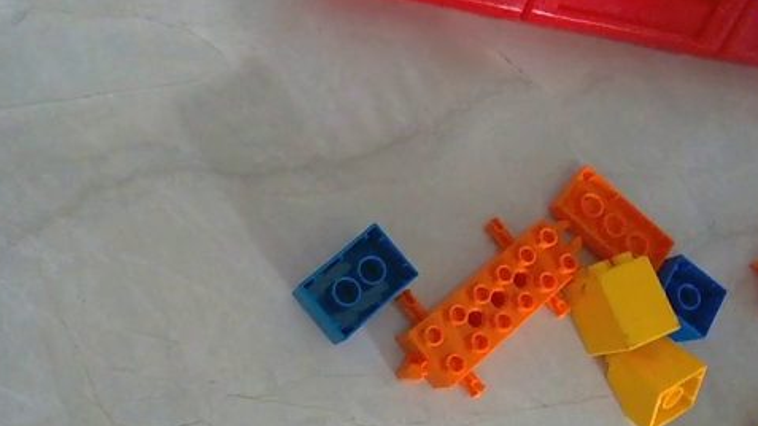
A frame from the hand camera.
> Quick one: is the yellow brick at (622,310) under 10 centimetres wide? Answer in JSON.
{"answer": true}
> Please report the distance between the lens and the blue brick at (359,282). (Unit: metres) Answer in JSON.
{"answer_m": 0.284}
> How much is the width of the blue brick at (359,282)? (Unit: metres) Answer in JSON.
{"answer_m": 0.031}
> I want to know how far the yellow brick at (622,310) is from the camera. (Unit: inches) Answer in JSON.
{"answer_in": 11.6}
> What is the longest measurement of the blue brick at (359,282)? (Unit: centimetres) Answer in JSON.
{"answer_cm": 5.1}
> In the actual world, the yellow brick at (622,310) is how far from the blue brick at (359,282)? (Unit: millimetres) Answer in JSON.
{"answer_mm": 127}
